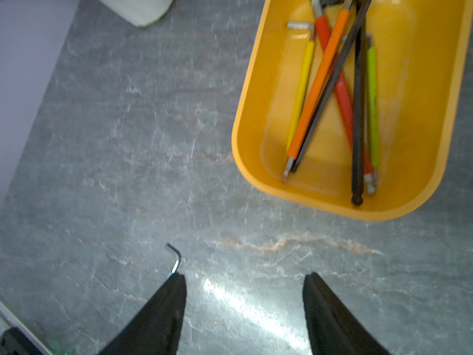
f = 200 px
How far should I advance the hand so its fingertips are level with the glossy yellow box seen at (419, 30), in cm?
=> 18.7 cm
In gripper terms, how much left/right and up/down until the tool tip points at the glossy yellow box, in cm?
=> 18.5 cm right; 12.1 cm up
